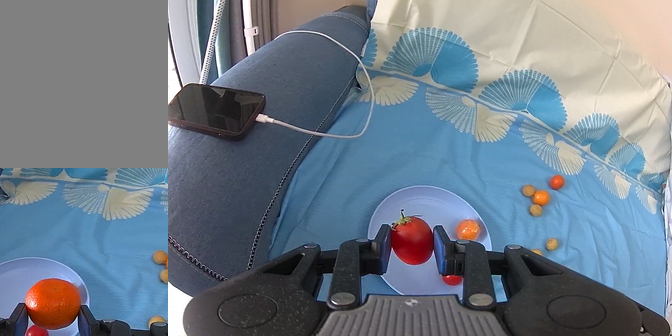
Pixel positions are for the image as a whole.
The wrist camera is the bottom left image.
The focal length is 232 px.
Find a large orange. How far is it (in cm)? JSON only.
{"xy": [53, 303], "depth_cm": 12.2}
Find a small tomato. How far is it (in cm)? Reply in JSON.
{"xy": [37, 335], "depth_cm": 29.5}
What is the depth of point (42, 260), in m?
0.41
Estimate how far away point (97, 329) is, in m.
0.10
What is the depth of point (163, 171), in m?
0.55
